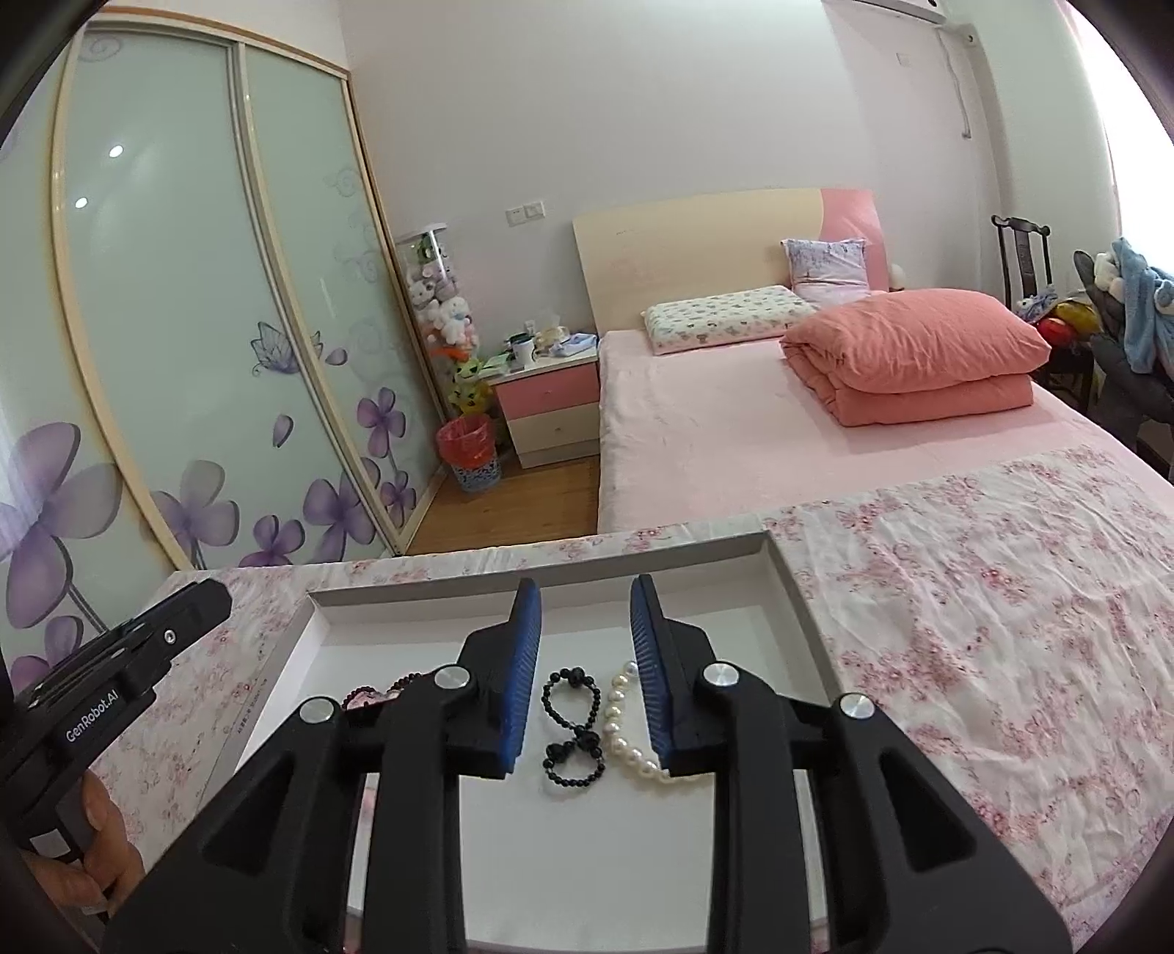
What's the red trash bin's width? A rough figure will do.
24 cm

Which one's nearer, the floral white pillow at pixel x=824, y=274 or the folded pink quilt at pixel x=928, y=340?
The folded pink quilt is closer.

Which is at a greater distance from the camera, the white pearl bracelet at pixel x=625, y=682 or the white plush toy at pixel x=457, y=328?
The white plush toy lies farther out.

